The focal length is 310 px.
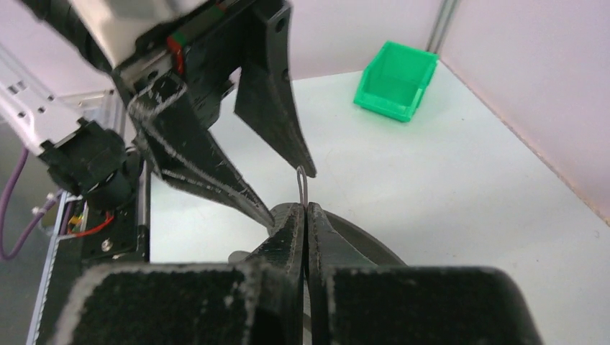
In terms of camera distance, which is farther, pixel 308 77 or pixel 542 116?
pixel 308 77

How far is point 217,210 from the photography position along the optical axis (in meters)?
0.489

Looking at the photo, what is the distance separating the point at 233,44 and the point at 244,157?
412 mm

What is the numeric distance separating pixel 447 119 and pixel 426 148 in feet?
0.355

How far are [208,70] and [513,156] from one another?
62.1 centimetres

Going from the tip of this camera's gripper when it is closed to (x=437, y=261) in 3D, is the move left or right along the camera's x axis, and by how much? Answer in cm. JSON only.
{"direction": "right", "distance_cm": 18.9}

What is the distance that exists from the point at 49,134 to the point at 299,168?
0.326m

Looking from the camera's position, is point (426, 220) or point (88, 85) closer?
point (426, 220)

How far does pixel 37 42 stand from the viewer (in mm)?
567

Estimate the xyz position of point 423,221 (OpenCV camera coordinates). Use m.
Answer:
(0.183, 0.076, 0.488)

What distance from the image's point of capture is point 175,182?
198mm

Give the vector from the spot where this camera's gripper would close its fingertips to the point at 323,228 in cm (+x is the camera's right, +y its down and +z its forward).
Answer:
(0.6, 0.2, -4.2)

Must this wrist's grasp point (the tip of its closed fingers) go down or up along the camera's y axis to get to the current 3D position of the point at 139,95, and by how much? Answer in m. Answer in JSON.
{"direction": "up", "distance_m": 0.047}

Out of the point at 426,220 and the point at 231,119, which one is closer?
the point at 426,220

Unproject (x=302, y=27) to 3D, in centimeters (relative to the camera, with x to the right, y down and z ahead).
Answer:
(-1.1, -32.9, 69.3)

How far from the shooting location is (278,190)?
20.34 inches

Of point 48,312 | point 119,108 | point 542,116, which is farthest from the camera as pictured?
point 119,108

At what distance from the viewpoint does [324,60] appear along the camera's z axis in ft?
2.532

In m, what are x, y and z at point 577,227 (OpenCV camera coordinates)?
(0.435, 0.086, 0.493)

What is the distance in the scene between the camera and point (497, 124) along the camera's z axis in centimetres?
64.3

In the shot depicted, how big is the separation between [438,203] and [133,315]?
1.755 feet

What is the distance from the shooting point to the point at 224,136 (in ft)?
1.952

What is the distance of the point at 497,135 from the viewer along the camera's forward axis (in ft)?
2.040

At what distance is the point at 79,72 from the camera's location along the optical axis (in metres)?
0.628

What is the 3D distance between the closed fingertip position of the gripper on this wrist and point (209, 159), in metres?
0.056

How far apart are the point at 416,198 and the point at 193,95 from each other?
1.427 ft

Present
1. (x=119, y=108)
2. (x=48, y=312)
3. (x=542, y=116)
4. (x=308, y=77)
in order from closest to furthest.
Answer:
(x=48, y=312)
(x=542, y=116)
(x=119, y=108)
(x=308, y=77)
